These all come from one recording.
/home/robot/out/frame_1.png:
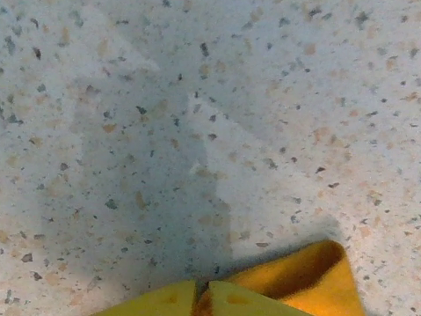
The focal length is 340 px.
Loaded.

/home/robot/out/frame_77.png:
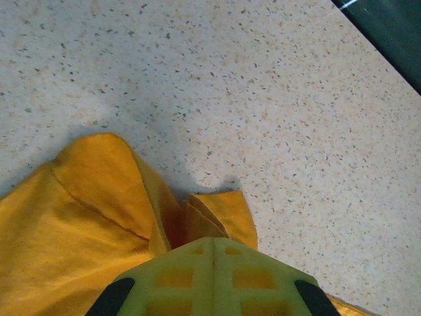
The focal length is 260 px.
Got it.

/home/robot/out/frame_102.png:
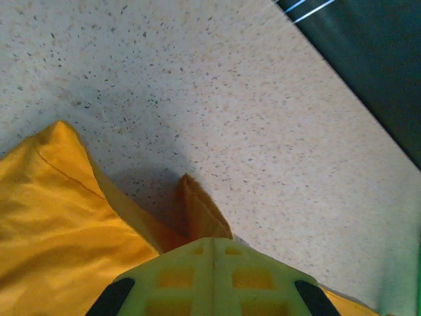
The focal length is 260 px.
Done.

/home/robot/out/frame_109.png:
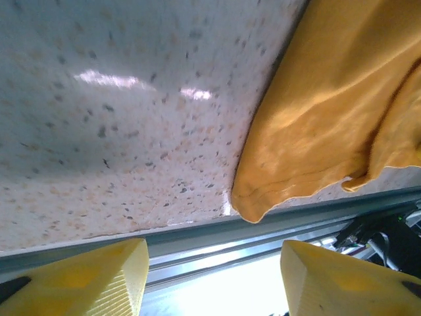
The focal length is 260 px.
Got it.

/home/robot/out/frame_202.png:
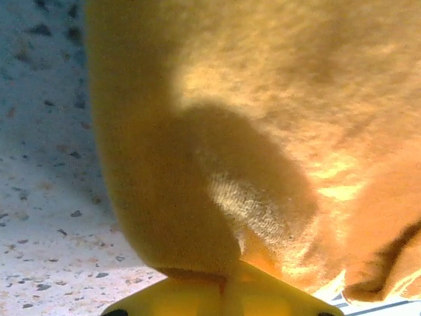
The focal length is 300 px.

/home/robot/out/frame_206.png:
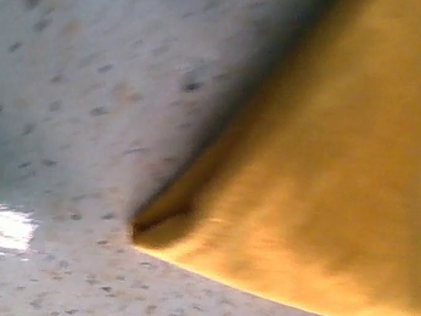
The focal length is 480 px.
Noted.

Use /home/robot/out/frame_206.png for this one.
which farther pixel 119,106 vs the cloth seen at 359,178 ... cloth seen at 359,178
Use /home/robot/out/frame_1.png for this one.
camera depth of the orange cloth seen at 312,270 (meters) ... 0.102
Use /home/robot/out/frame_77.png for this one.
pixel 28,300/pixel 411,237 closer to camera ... pixel 28,300
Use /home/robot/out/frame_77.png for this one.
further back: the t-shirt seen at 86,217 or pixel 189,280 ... t-shirt seen at 86,217
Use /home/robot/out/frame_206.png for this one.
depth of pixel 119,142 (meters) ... 0.106
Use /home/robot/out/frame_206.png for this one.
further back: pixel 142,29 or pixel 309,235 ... pixel 309,235
